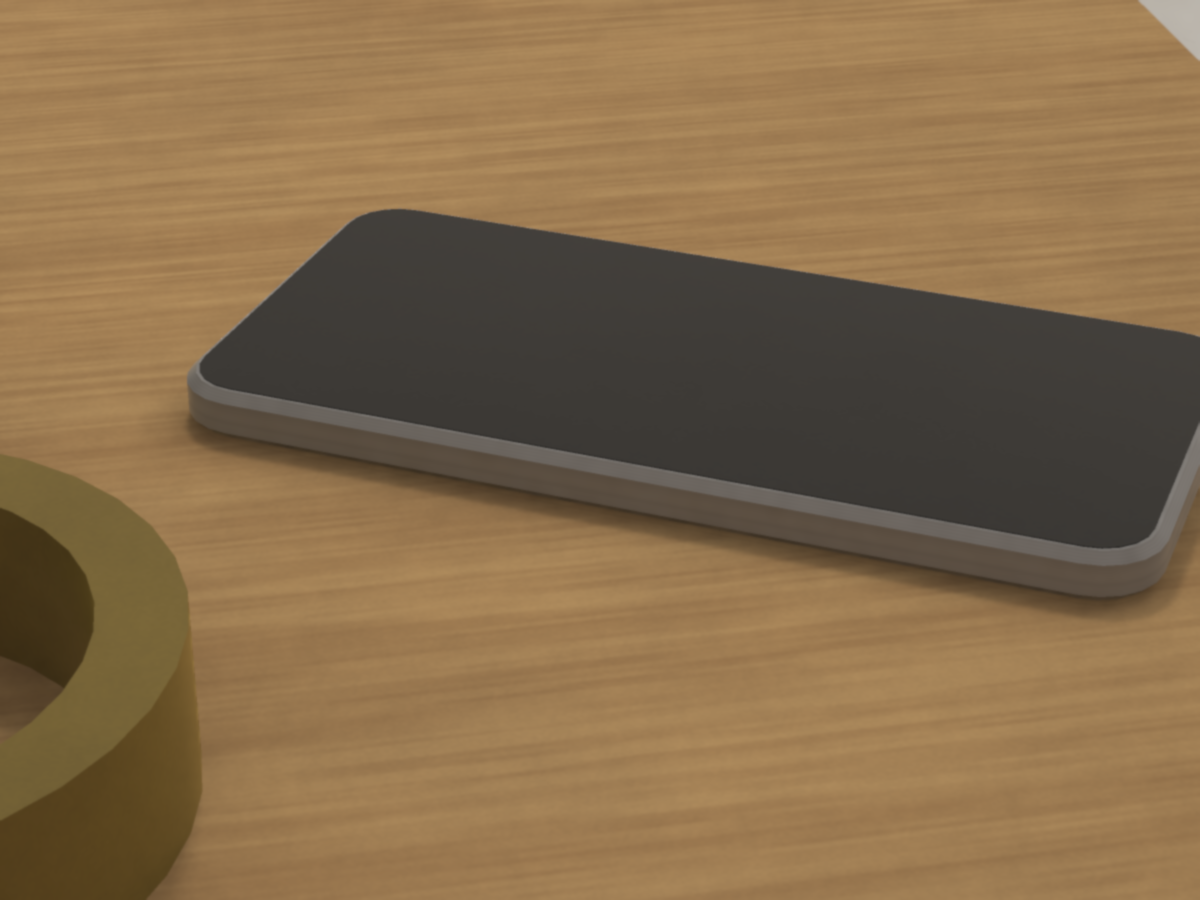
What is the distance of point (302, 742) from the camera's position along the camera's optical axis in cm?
36.9

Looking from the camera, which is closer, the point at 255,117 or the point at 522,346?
the point at 522,346

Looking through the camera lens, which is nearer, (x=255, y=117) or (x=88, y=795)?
(x=88, y=795)

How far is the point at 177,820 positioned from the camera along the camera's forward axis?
0.347 meters

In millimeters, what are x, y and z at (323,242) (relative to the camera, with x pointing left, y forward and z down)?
(48, 500, -36)

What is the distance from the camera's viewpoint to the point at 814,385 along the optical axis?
436 mm

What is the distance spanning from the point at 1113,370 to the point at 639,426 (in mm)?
74

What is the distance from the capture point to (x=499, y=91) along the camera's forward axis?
56.0cm

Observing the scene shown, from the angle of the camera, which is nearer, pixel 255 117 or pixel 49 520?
pixel 49 520

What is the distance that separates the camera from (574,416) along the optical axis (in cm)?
42.7

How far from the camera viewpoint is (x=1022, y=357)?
1.455ft

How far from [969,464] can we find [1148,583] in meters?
0.032

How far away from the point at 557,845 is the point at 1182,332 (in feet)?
0.506

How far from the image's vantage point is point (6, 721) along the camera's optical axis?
0.373m

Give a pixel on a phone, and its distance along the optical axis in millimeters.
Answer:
(728, 398), 432 millimeters

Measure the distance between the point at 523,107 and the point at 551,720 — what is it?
20.6 cm

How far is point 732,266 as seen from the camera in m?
0.472

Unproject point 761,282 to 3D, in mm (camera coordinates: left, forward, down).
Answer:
(-26, 467, -27)
